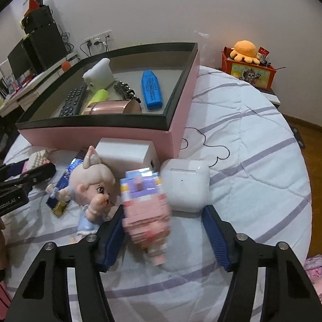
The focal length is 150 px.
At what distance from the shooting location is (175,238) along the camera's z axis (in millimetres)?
107

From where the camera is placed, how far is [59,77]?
0.245 metres

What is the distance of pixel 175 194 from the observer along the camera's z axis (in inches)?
4.52

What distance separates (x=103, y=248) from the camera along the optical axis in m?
0.067

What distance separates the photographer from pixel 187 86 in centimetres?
15.1

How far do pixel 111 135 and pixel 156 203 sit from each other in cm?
7.4

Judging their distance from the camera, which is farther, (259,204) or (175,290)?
(259,204)

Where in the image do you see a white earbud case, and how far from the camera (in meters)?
(185, 185), 0.114 meters

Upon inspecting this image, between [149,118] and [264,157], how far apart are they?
121mm

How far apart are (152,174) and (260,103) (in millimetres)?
199

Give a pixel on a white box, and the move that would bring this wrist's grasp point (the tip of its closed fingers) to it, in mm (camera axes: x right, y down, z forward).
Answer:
(126, 151), offset (-32, -52, -11)

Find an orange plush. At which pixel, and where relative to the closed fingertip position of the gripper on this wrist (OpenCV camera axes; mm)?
[245, 51], offset (471, -686, 486)

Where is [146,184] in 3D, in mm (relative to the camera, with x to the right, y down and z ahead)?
(-9, 14, 91)

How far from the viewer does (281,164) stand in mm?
123

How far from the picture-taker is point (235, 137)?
15.1 centimetres

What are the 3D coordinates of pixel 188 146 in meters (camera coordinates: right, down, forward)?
(0.028, -0.015, 0.154)

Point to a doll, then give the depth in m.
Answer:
(93, 188), 0.101 m

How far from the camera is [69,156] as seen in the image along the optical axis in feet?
0.578

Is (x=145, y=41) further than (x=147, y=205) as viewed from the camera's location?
Yes

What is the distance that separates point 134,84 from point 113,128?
0.549 feet

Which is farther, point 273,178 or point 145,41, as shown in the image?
point 145,41
